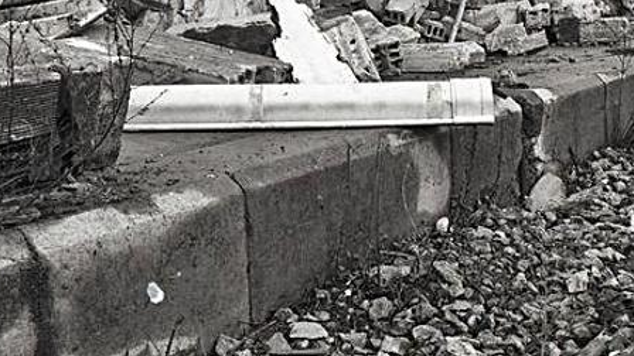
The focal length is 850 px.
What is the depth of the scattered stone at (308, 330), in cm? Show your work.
Endpoints: (288, 332), (329, 334)
Real size ≈ 12.3 cm
Size in pixels = √((329 − 288)² + (334 − 332)²) = 41 px
Distance = focal length × real size / size in pixels = 850 × 12.3 / 41 = 255.0 cm
